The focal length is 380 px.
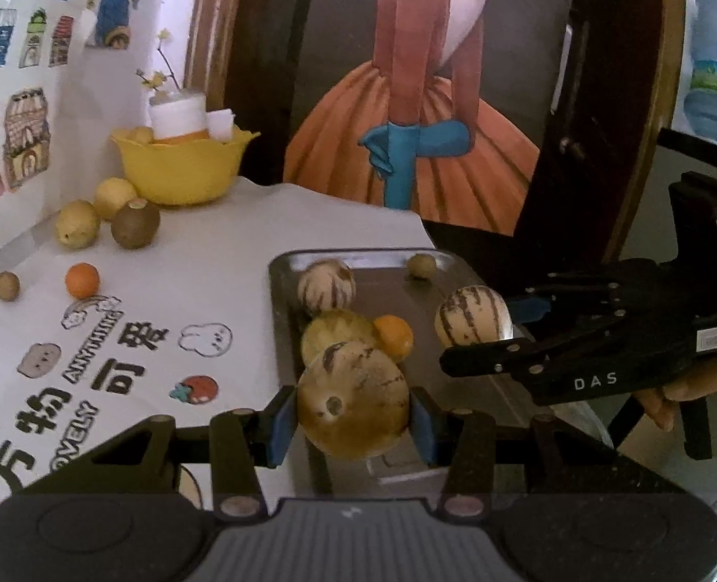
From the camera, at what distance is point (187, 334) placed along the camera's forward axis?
264mm

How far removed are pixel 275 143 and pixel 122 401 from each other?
0.72 m

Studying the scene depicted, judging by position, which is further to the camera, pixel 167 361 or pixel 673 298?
pixel 167 361

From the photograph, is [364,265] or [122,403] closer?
[122,403]

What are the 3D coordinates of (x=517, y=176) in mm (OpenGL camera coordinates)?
(395, 287, -861)

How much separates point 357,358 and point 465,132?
31.66 inches

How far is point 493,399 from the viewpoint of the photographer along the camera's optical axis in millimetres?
252

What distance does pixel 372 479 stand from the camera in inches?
7.33

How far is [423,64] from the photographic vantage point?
721 millimetres

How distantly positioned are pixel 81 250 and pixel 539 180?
3.137 ft

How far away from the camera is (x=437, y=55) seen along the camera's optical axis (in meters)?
0.71

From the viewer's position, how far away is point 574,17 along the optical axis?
2.118 feet

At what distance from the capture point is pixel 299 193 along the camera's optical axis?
0.61 m

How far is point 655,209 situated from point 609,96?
1.012 feet

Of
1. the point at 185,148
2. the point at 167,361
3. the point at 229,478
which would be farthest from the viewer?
the point at 185,148

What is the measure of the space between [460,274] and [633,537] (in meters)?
0.36

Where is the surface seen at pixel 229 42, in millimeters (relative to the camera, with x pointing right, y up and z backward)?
(-209, 410, -503)

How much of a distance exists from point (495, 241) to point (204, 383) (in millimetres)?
874

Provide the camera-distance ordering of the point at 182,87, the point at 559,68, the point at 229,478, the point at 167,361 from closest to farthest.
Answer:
the point at 229,478 → the point at 167,361 → the point at 182,87 → the point at 559,68

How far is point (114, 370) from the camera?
21.4 cm

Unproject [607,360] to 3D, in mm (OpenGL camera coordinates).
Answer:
(109, -29, -139)

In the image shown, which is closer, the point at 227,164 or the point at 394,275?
the point at 394,275

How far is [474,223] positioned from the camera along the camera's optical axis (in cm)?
92.1
